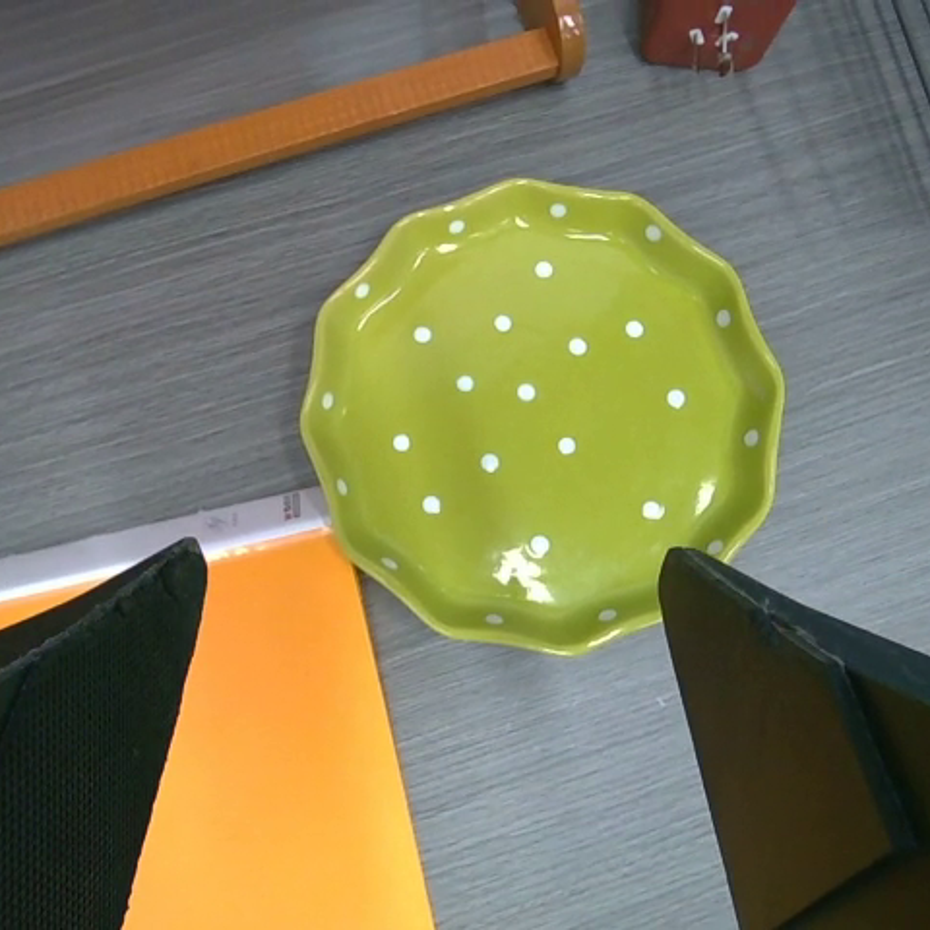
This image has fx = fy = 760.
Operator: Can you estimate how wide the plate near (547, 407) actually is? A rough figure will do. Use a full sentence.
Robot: Measured across, the plate near (547, 407) comes to 7 in.
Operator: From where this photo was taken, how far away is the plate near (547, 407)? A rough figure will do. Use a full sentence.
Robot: The plate near (547, 407) is at a depth of 13 in.
